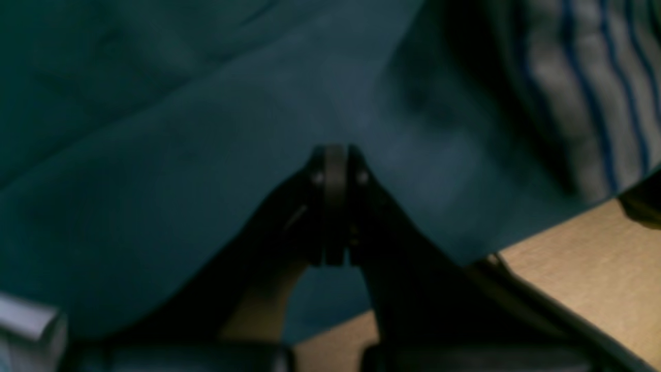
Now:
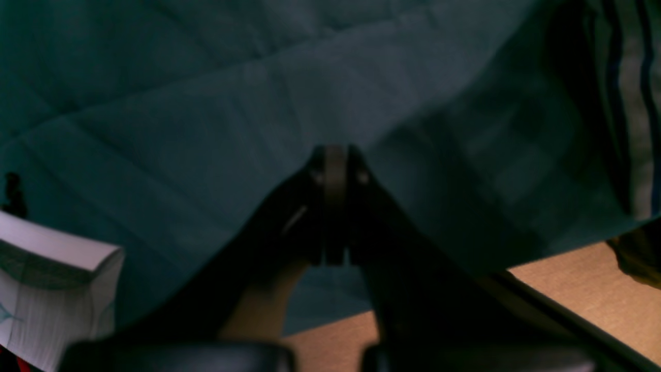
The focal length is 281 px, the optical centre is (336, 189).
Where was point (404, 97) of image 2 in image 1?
[309, 115]
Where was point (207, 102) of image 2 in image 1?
[112, 156]
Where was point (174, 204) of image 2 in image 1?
[104, 263]
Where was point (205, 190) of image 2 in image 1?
[129, 244]
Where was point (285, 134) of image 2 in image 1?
[196, 174]
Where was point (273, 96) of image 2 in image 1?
[176, 138]
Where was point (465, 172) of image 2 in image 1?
[387, 183]
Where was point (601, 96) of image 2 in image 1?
[519, 76]
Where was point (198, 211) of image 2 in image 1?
[127, 265]
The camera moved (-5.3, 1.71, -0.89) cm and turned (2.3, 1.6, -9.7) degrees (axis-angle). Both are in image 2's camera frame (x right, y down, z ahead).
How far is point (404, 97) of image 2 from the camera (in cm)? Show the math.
Same point in image 1: (309, 115)
Lens distortion: small
Corrected for the turn = (309, 115) rotated by (-2.3, -1.6, 9.7) degrees = (313, 123)
Disparity in x = 313 - 404 = -91 px
Pixels from centre = 313 - 336 = -23 px
Depth = (focal length * move right - pixels from centre * move ahead) / disparity = (281 * (-5.3) - (-23) * (-0.89)) / (-91) = (-1489.3 - 20.47) / (-91) = -1509.77 / (-91) = 16.6 cm
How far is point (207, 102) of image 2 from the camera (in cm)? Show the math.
Same point in image 1: (112, 156)
Lens distortion: small
Corrected for the turn = (112, 156) rotated by (-2.3, -1.6, 9.7) degrees = (109, 128)
Disparity in x = 109 - 207 = -98 px
Pixels from centre = 109 - 336 = -227 px
Depth = (focal length * move right - pixels from centre * move ahead) / disparity = (281 * (-5.3) - (-227) * (-0.89)) / (-98) = (-1489.3 - 202.03) / (-98) = -1691.33 / (-98) = 17.3 cm
